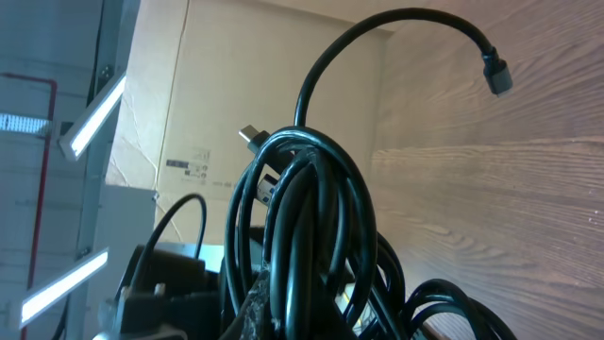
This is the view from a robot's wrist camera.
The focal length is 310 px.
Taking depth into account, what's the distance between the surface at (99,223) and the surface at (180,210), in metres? The distance is about 2.437 metres.
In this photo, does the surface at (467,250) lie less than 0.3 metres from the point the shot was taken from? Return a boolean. false
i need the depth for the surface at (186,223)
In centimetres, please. 93.1 centimetres.
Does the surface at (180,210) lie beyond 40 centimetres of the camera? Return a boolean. true
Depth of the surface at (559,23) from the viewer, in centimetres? 40.8 centimetres.
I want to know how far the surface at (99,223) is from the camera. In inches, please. Roughly 110.9 inches from the viewpoint.
